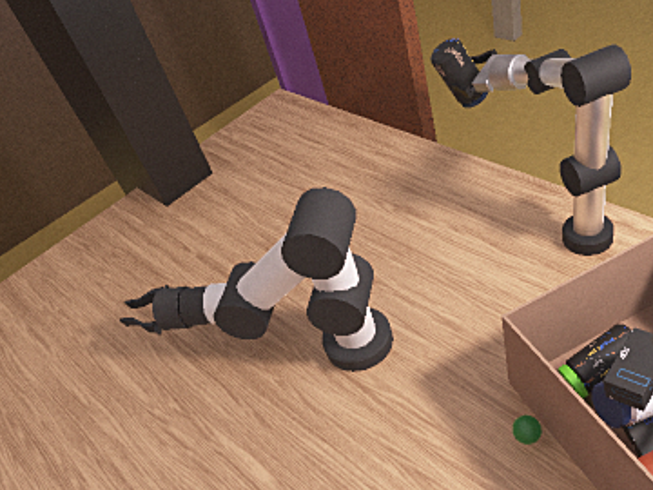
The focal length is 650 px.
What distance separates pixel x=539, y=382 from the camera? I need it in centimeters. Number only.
88.8
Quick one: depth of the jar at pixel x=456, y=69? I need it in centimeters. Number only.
147.8
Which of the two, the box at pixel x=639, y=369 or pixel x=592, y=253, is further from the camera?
pixel x=592, y=253
